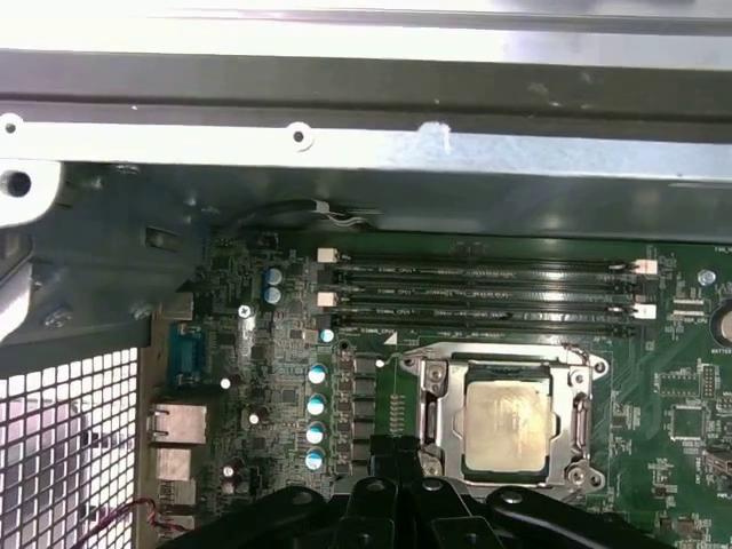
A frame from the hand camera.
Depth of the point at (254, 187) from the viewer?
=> about 14.8 centimetres
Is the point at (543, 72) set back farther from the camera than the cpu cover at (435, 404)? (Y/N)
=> N
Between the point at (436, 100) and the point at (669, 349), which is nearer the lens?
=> the point at (436, 100)
